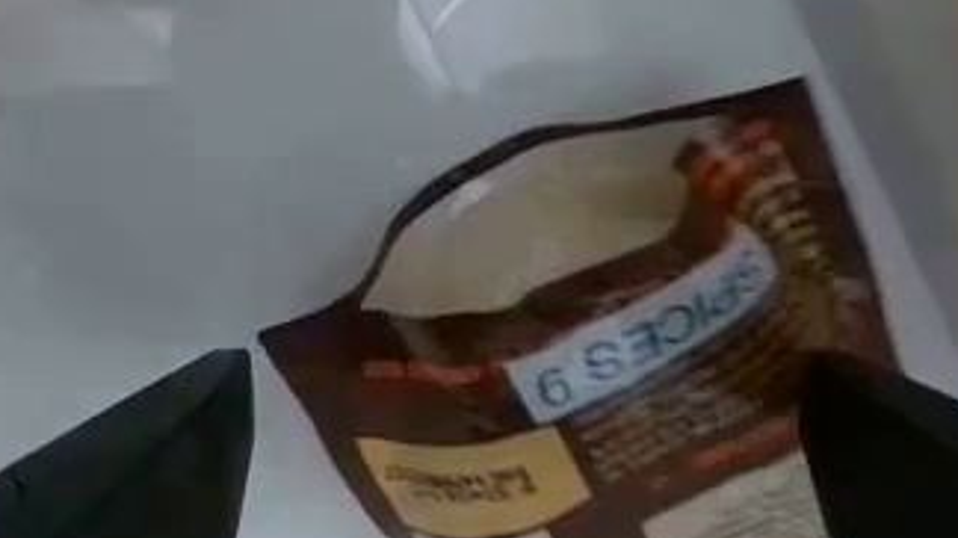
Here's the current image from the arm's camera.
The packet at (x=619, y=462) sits 1.6 cm from the gripper's fingertips.
